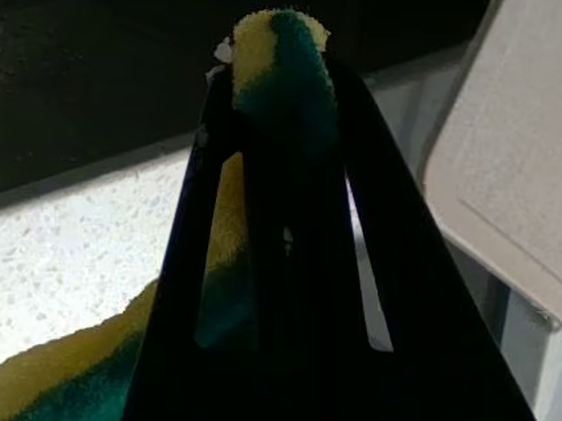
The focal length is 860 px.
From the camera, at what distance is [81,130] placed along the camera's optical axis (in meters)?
0.373

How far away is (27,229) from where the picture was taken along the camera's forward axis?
326 millimetres

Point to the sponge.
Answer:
(51, 415)

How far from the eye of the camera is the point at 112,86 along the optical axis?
0.413 metres

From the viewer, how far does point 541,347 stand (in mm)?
711

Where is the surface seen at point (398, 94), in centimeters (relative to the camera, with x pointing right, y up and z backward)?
(5.8, 5.8, -43.0)

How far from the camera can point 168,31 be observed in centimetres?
47.7

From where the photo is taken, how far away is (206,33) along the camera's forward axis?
477 mm

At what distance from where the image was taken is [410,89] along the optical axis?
1.427 feet

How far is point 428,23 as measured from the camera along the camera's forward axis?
0.503 meters
